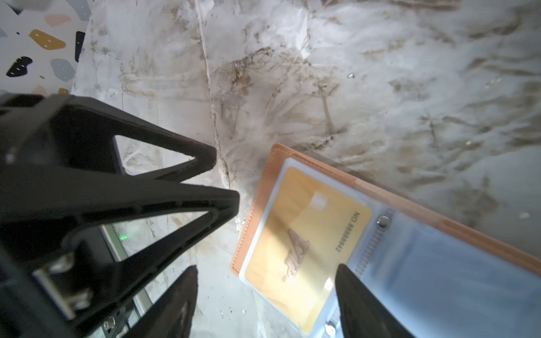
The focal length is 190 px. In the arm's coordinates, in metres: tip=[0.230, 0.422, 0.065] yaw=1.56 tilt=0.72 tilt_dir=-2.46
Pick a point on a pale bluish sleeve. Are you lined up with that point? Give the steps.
Pale bluish sleeve: pixel (439, 278)
Spot straight below the gripper: (295, 252)
Error right in the picture ≈ 0.075 m
Error up in the picture ≈ -0.001 m
Picture right, in the arm's axes = (cos(yaw), sin(yaw)) = (cos(1.56), sin(1.56)) = (0.011, 1.000)
Picture up, in the arm's axes = (-sin(yaw), cos(yaw)) = (-1.000, 0.011)
Move = error right × picture right + error up × picture up = 0.075 × (0.011, 1.000) + (-0.001) × (-1.000, 0.011) = (0.002, 0.075) m
New position = tip + move = (0.230, 0.422) + (0.002, 0.075) = (0.232, 0.497) m
Distance to move = √(0.002² + 0.075²) = 0.075 m
Lined up (within 0.02 m)? 0.075 ≥ 0.02, so no
